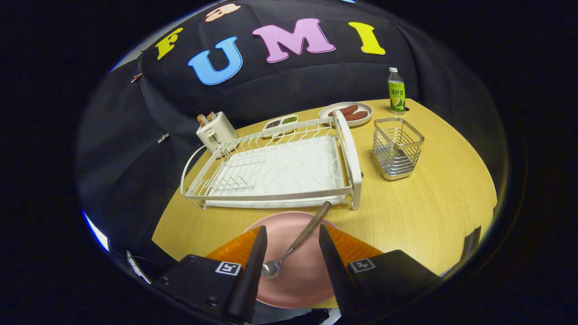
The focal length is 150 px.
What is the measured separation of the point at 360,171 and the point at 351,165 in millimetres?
15

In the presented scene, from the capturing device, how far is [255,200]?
0.245 meters

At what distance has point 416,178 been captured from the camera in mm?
218

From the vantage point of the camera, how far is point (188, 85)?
1.849 feet

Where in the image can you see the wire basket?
(397, 150)

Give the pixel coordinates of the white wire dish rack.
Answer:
(275, 174)

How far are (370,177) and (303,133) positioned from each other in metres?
0.292

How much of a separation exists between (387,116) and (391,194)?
36.5 cm

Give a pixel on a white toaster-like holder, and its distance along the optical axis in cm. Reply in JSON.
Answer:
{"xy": [215, 131], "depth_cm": 49.0}

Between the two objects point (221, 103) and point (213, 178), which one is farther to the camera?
point (221, 103)

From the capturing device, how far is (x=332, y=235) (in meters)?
0.118

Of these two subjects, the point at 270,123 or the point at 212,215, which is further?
the point at 270,123

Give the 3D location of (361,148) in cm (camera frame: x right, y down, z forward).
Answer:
(17.3, -5.7, 34.0)

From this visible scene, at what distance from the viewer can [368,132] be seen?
0.382 metres

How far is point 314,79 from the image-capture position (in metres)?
0.594

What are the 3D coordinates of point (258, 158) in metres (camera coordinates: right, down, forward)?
(-0.108, -0.035, 0.457)

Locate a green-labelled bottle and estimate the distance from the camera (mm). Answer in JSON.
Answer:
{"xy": [396, 92], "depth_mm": 337}

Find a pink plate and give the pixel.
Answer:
(295, 282)

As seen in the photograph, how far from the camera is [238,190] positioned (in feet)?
1.221

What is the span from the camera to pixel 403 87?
1.015ft

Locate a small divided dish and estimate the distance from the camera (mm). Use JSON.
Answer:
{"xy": [277, 123], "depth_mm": 610}

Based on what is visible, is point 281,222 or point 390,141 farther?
point 281,222

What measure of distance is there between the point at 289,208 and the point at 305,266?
0.136 m
